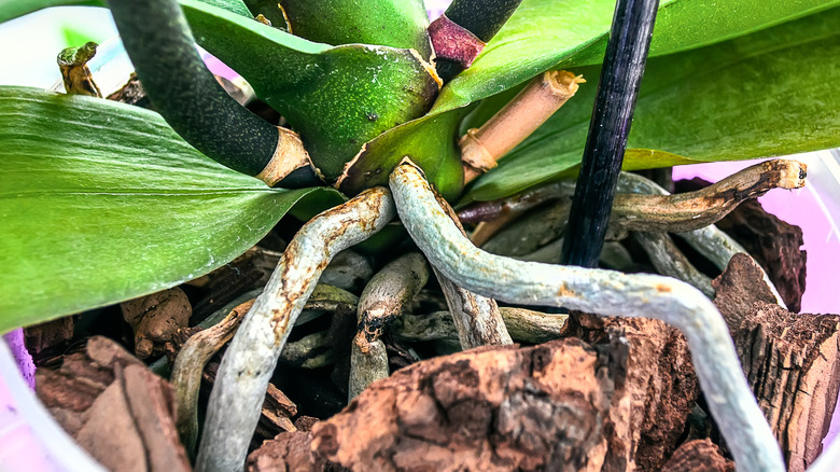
Prompt: Distance of the green leaf near column 416, row 148 from the lens, in m? Format: JSON
Response: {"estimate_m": 0.122}

Prompt: Which is closer: the silvery green root near column 700, row 236, the aerial root near column 381, row 314? Format: JSON
Response: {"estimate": "aerial root"}

Prompt: Give me the depth of the bark piece near column 740, row 290. Measure in m. Format: JSON
Response: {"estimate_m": 0.130}

